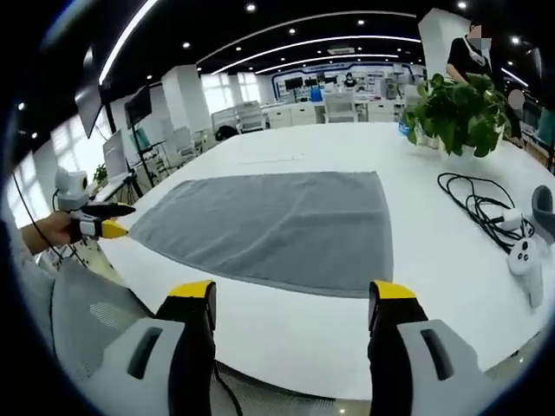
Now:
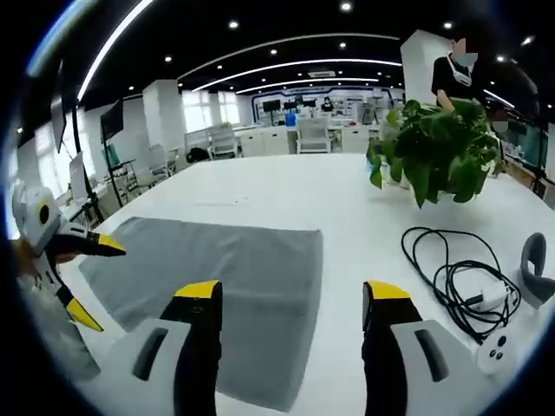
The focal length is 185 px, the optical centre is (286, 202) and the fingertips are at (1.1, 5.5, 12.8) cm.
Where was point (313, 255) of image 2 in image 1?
[375, 187]
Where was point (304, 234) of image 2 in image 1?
[364, 174]
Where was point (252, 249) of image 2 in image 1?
[326, 185]
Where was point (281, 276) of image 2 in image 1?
[355, 200]
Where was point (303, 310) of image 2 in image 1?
[379, 219]
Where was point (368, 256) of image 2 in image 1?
[415, 188]
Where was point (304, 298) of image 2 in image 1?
[379, 211]
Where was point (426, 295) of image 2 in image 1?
[462, 213]
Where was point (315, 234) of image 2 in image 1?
[372, 174]
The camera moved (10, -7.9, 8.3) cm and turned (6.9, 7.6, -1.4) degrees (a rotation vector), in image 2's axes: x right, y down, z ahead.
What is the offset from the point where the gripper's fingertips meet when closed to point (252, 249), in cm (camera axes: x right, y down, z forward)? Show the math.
In image 1: (326, 185)
Lens distortion: small
Without the rotation = (326, 185) rotated by (-6.9, -7.6, 1.4) degrees = (301, 208)
Disparity in x = 301 - 252 = 49 px
Pixels from centre = 301 - 286 = 15 px
Depth = (focal length * move right - pixels from centre * move ahead) / disparity = (185 * 10 - 15 * 8.3) / 49 = (1850 - 124.5) / 49 = 1725.5 / 49 = 35.2 cm
Right of the camera ~ -6.6 cm
Down from the camera ~ 9.2 cm
From the fingertips = (right, down, depth) - fingertips = (-6.6, 9.2, 35.2) - (1.1, 5.5, 12.8) = (-7.7, 3.7, 22.4) cm
Would closing now pinch that exact spot? no
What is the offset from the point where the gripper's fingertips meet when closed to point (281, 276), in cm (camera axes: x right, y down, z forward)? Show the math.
In image 1: (355, 200)
Lens distortion: too large to triangulate
Estimated depth ~ 28.6 cm
Right of the camera ~ -0.8 cm
Down from the camera ~ 12.2 cm
From the fingertips = (right, down, depth) - fingertips = (-0.8, 12.2, 28.6) - (1.1, 5.5, 12.8) = (-1.9, 6.7, 15.8) cm
Would closing now pinch that exact spot? no
